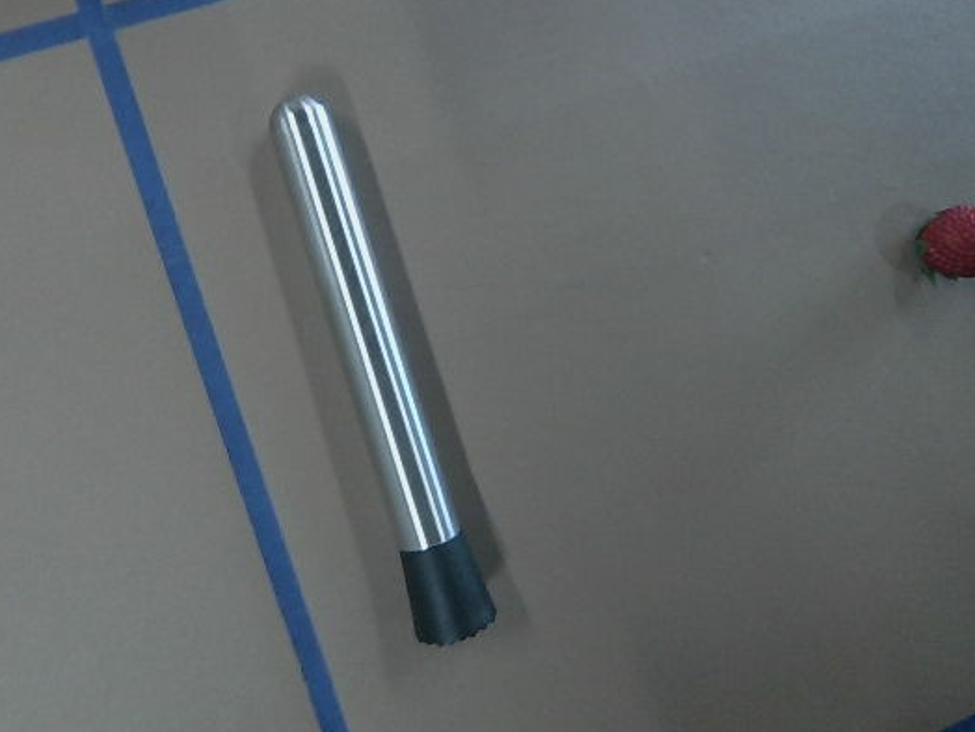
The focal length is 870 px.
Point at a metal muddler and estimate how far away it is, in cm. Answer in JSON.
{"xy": [445, 587], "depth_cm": 31.8}
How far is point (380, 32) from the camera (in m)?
0.34
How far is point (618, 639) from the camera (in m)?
0.35
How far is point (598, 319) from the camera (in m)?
0.35
